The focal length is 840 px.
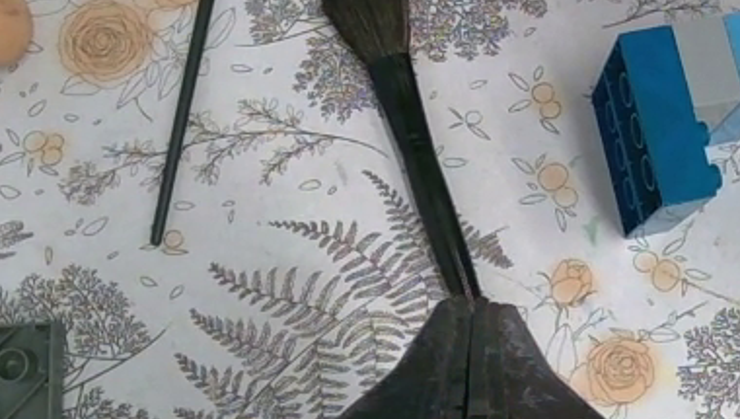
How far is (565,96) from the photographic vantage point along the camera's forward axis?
347 millimetres

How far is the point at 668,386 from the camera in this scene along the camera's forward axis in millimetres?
317

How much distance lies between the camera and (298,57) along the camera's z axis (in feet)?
1.192

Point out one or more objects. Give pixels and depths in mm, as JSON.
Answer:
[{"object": "black brush", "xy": [402, 119], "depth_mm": 341}]

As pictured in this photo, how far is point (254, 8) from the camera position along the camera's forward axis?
37.0 cm

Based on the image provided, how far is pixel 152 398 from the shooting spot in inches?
13.33

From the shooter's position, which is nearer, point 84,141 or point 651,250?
point 651,250

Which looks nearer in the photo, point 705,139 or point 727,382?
point 705,139

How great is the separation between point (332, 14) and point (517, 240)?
121 millimetres

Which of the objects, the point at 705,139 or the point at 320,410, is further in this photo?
the point at 320,410

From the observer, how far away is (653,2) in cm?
35.3

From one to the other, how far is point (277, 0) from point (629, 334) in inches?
8.05

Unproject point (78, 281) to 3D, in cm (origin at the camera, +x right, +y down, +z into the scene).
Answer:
(-11.4, 2.9, 35.2)

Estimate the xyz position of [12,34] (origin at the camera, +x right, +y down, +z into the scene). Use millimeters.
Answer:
(-140, -70, 356)

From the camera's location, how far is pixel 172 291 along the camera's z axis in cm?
34.7

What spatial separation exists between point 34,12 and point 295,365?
0.189 metres

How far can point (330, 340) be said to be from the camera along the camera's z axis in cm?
33.6

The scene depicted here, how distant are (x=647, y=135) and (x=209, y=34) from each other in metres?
0.193
